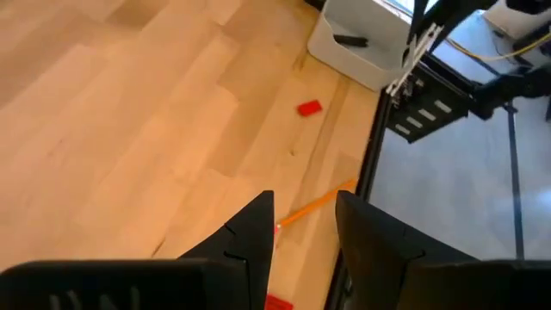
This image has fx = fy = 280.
Compared with the fingertips, the red eraser seen at (308, 108) sits off to the side by 4 centimetres right.
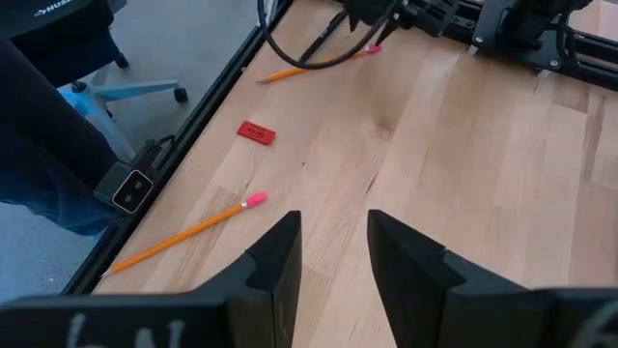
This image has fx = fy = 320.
Compared with the fingertips, the red eraser seen at (252, 130) sits off to the side by 9 centimetres left.
